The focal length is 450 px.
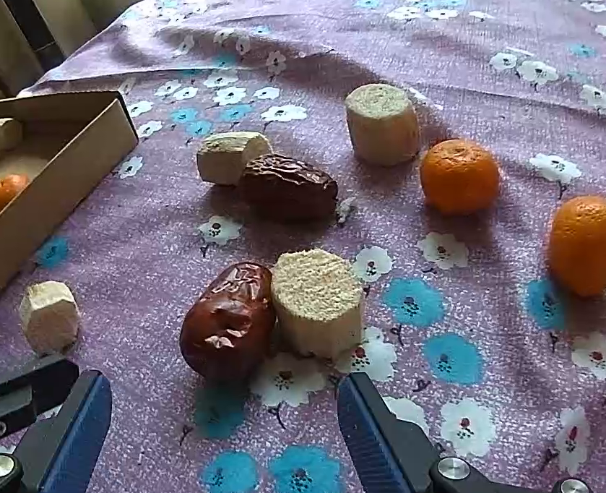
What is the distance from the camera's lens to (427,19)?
31.6 cm

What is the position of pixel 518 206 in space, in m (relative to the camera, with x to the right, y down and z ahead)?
(0.096, -0.018, 0.179)

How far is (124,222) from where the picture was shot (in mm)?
226

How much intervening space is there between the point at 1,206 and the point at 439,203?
251 mm

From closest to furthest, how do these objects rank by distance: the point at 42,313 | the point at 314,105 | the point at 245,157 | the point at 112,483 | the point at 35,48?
the point at 112,483
the point at 42,313
the point at 245,157
the point at 314,105
the point at 35,48

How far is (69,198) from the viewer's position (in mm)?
240

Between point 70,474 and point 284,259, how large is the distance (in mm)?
104

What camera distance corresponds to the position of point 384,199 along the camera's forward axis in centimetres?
20.2

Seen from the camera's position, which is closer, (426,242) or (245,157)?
(426,242)

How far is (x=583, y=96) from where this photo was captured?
0.220 meters

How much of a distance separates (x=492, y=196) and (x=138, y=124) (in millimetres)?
246

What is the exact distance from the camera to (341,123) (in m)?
0.248

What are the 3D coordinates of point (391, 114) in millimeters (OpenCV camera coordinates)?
(42, -60, 195)

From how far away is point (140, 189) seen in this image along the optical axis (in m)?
0.247

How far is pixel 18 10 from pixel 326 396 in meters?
2.033

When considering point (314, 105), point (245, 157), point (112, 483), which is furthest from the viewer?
point (314, 105)

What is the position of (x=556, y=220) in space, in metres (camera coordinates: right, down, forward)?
(0.098, -0.010, 0.150)

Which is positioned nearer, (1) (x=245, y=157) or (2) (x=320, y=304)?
(2) (x=320, y=304)

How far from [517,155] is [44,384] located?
22.8 cm

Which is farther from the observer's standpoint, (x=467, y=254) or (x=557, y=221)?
(x=467, y=254)

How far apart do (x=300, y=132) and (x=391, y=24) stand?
15.4cm

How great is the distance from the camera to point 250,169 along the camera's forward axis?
0.194 metres

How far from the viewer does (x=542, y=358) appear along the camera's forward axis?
0.445 ft
